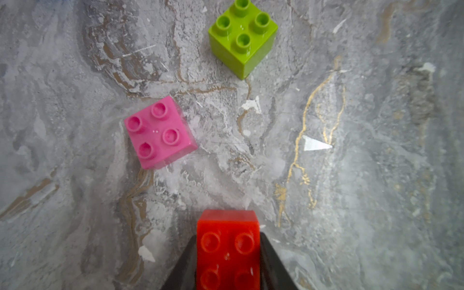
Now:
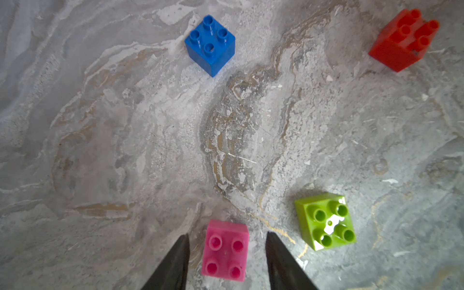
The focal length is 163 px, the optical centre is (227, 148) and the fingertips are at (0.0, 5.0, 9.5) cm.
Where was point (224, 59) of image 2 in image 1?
out of view
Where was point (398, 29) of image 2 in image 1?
out of view
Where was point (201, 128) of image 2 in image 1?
[82, 52]
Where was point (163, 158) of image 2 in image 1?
[60, 106]
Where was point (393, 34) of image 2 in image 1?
out of view
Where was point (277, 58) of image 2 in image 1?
out of view
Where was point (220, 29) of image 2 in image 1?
out of view
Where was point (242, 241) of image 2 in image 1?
[162, 102]
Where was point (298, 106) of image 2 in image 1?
out of view
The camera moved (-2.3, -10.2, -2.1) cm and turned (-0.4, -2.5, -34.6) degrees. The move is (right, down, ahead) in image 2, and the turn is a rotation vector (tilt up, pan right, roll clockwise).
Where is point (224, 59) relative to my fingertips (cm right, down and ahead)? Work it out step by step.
Same point in image 1: out of view, so can't triangulate
Depth ≈ 14.6 cm
Right of the camera ≈ -0.3 cm
Down from the camera ≈ -7.5 cm
Offset = (right, down, depth) − fingertips = (-0.3, -7.5, 14.6) − (0.0, 5.0, 9.5) = (-0.3, -12.5, 5.1) cm
Between the fingers? no
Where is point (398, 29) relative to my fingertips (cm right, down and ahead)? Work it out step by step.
Same point in image 1: out of view, so can't triangulate
Depth ≈ 13.4 cm
Right of the camera ≈ 14.1 cm
Down from the camera ≈ -9.2 cm
Offset = (right, down, depth) − fingertips = (14.1, -9.2, 13.4) − (0.0, 5.0, 9.5) = (14.1, -14.2, 3.9) cm
Between the fingers? no
